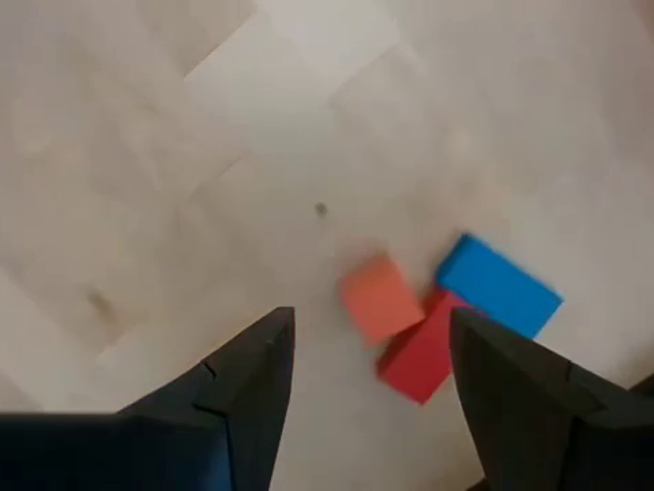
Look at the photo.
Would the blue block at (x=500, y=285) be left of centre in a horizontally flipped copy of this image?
Yes.

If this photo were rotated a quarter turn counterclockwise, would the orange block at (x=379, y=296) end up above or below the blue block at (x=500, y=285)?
Below.

